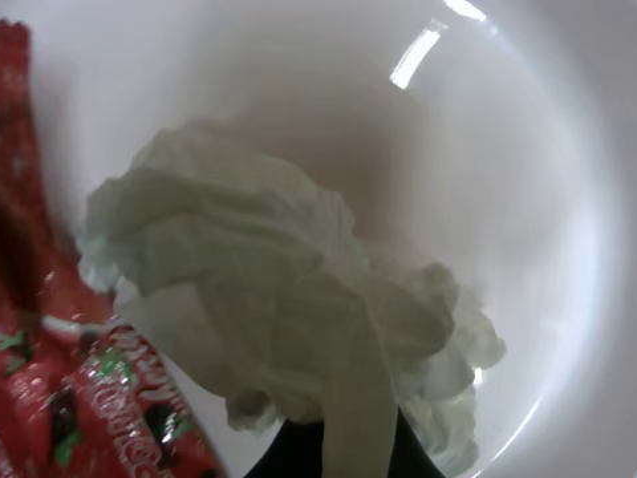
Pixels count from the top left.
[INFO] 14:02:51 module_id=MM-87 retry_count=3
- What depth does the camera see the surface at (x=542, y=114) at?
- 8.5 cm.
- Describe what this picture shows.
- A crumpled, whitish tissue-like piece sits at the dark tips of a gripper over a shiny white dish, with a shiny red wrapper with green and white markings at the left.
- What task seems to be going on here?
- A gripper seems to be handling a crumpled piece of white tissue or paper over a white dish.
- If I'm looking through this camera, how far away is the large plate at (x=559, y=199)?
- 9.0 cm.
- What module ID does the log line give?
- MM-87
